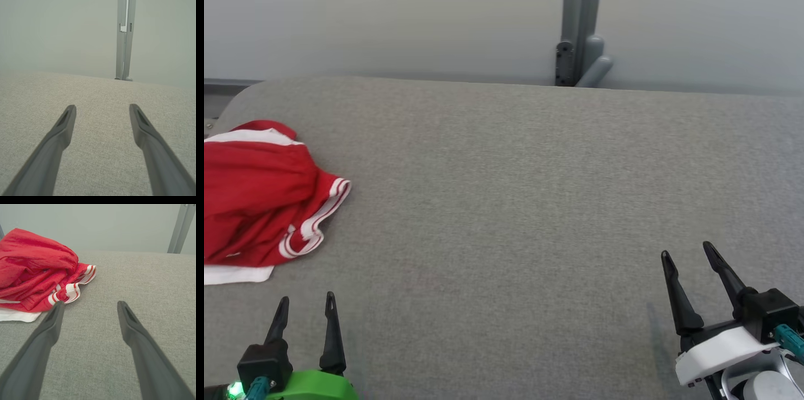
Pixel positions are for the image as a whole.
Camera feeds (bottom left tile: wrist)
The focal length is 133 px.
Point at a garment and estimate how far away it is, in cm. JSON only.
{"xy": [27, 272], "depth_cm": 20.8}
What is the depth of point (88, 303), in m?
0.222
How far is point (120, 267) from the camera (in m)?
0.310
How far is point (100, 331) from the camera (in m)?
0.182
